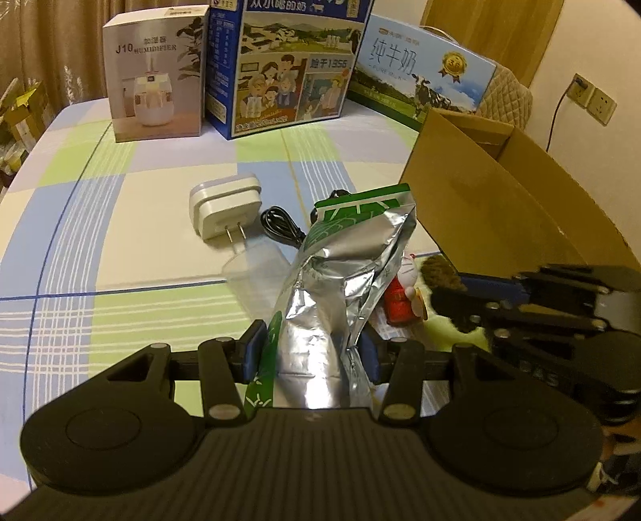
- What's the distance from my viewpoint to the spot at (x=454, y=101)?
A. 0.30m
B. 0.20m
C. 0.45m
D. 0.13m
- C
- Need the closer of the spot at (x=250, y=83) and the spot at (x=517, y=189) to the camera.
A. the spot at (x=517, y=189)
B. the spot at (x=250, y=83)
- A
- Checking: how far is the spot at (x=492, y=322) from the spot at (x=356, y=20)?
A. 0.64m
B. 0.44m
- B
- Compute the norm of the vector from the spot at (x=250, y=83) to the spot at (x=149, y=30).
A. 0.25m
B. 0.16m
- B
